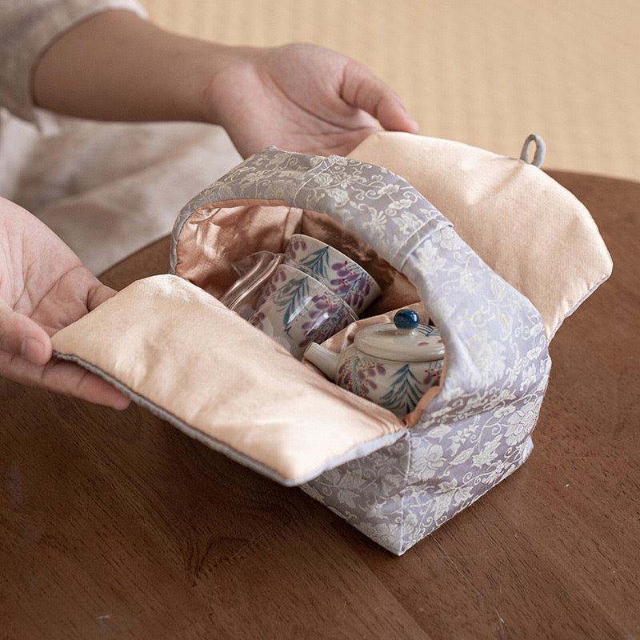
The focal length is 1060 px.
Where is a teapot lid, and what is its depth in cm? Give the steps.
Pixel: (402, 339)
Edge pixels: (355, 338), (443, 343)
Apparent size = sqrt((443 - 355)^2 + (343 - 338)^2) = 88 px
Real size: about 5.3 cm
Distance from the camera = focal length * real size / apparent size = 1060 * 5.3 / 88 = 63.8 cm
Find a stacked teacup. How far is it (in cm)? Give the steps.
Pixel: (313, 294)
Edge pixels: (265, 331), (356, 262)
Apparent size = sqrt((356 - 265)^2 + (331 - 262)^2) = 114 px
Real size: about 7.6 cm
Distance from the camera = focal length * real size / apparent size = 1060 * 7.6 / 114 = 70.7 cm
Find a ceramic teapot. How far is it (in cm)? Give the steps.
Pixel: (386, 362)
Edge pixels: (312, 363), (443, 355)
Apparent size = sqrt((443 - 312)^2 + (363 - 355)^2) = 131 px
Real size: about 7.9 cm
Distance from the camera = focal length * real size / apparent size = 1060 * 7.9 / 131 = 63.9 cm
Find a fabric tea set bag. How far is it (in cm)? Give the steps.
Pixel: (372, 352)
Edge pixels: (60, 356), (608, 272)
Apparent size = sqrt((608 - 60)^2 + (356 - 272)^2) = 554 px
Real size: about 33.6 cm
Distance from the camera = focal length * real size / apparent size = 1060 * 33.6 / 554 = 64.3 cm
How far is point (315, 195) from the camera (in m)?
0.630
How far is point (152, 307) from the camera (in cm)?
66.2
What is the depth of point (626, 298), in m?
0.828
